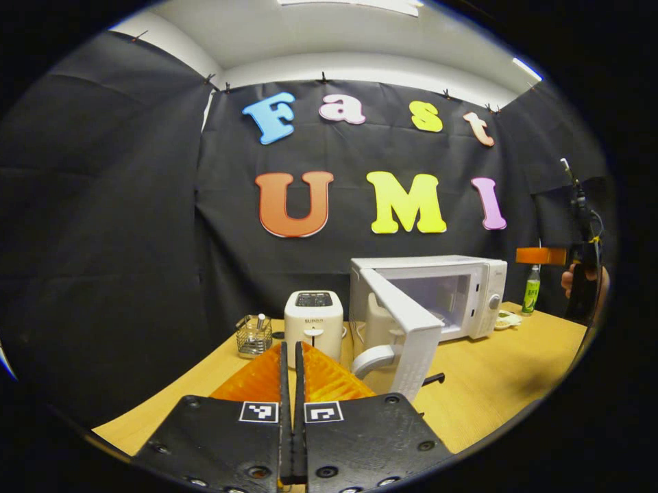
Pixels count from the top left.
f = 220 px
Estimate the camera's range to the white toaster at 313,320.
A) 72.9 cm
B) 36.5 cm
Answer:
B)
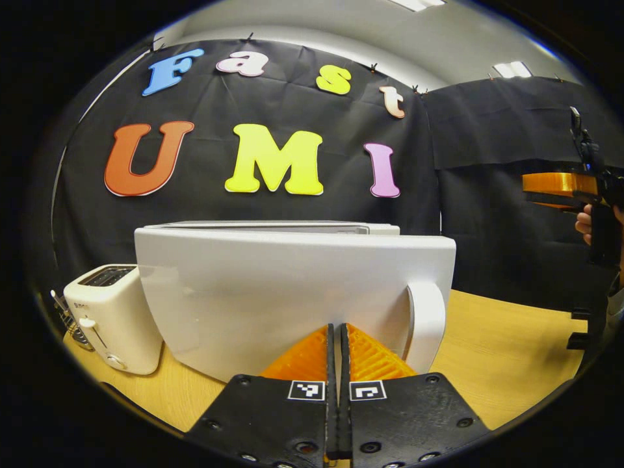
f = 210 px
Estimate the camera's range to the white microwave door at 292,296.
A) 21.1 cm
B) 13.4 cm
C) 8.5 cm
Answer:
B)
